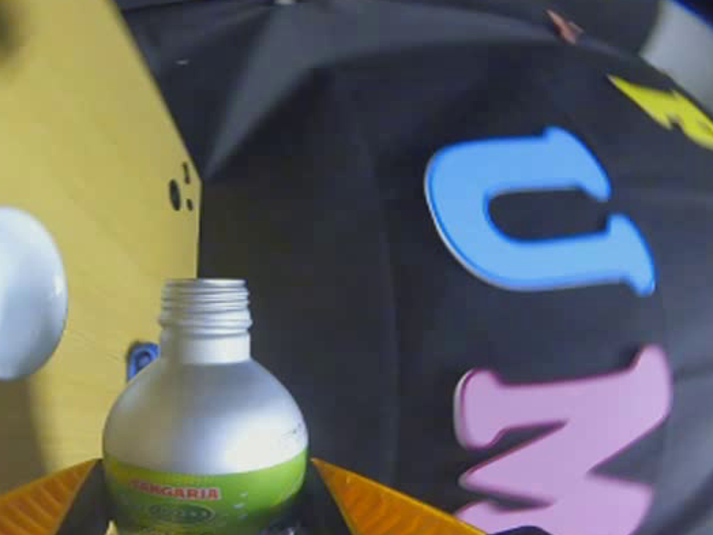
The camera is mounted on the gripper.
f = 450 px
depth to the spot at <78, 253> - 263mm.
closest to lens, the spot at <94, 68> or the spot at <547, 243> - The spot at <94, 68>.
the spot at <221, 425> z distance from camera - 102mm.
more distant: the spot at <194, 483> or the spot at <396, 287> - The spot at <396, 287>.
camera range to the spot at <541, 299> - 509mm.
